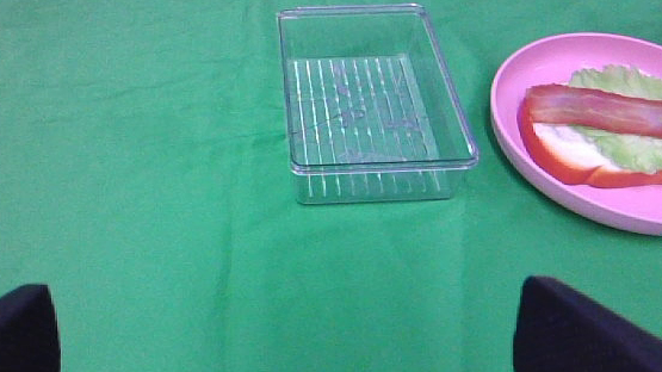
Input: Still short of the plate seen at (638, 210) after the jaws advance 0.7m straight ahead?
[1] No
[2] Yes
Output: [1] No
